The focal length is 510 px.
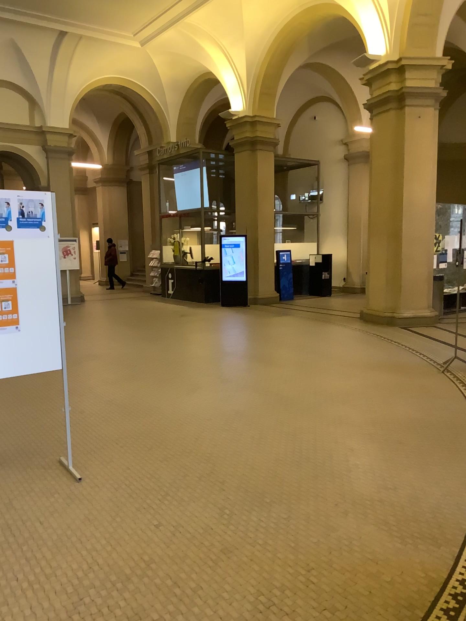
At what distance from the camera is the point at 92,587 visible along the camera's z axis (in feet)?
7.76

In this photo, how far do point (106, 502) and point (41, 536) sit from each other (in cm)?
45

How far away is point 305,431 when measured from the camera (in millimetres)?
4250

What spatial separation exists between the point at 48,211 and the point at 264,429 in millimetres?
2425

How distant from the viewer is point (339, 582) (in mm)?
2381

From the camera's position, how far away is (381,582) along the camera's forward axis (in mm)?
2377

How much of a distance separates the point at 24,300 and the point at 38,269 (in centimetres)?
23

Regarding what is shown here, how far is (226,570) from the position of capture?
2473 mm

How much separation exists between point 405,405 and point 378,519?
2.09 metres

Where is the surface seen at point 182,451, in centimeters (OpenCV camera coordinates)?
(-38, 112, 391)

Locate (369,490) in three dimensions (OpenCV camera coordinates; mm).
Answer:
(864, 1177, 3244)

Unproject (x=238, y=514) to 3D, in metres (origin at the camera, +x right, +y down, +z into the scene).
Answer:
(0.03, 1.22, 2.98)

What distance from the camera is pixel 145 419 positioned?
15.1 feet

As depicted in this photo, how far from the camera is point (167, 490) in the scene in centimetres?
329

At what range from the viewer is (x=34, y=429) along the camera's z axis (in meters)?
4.30

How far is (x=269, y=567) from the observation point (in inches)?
98.0
